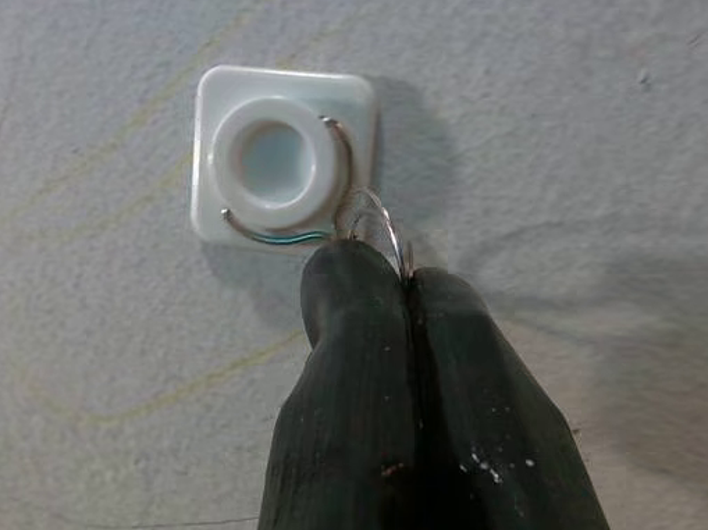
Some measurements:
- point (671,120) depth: 12 centimetres
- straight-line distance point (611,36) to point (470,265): 6 centimetres
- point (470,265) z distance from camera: 13 centimetres
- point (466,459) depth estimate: 6 centimetres
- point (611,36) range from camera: 12 centimetres
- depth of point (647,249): 13 centimetres
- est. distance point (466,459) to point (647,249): 9 centimetres
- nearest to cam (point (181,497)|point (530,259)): Point (530,259)
